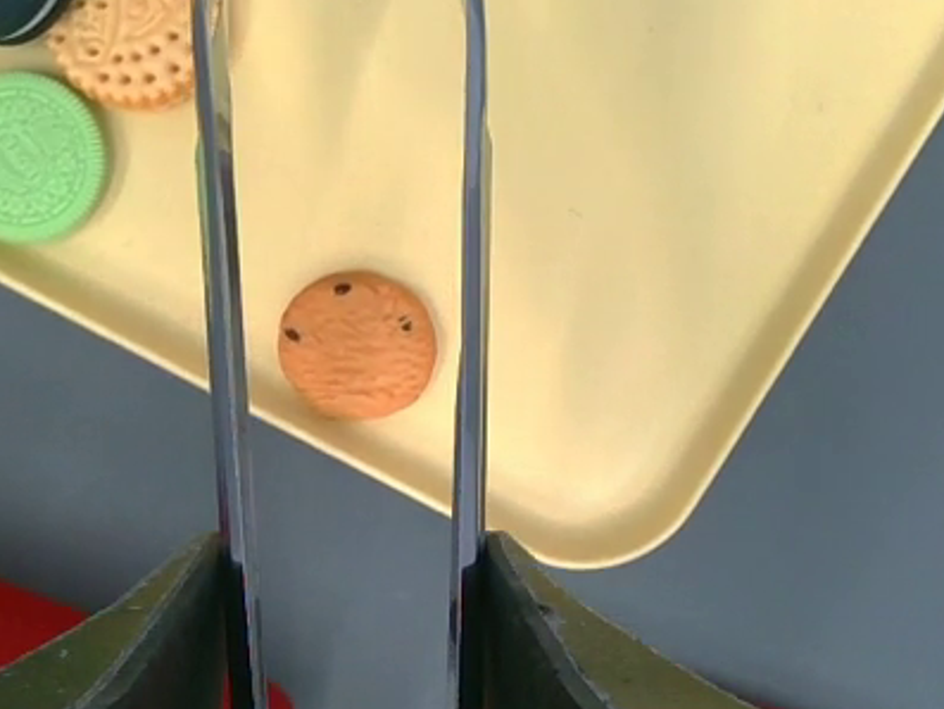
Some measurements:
[request] If I exchange the positions of the brown cookie at (357, 331) and the orange swirl cookie at (120, 46), which way does the orange swirl cookie at (120, 46) travel in this photo, left or right?
A. left
B. right
[reply] B
[request] Suppose a bug flipped the camera feed horizontally. Would the brown cookie at (357, 331) then show up to the left or right of the orange swirl cookie at (120, 46)?
A. left
B. right
[reply] A
[request] Tapping the tray at (738, 29) on its left edge sends it which way, toward the centre or away from the centre of the image?
A. toward the centre
B. away from the centre
[reply] B
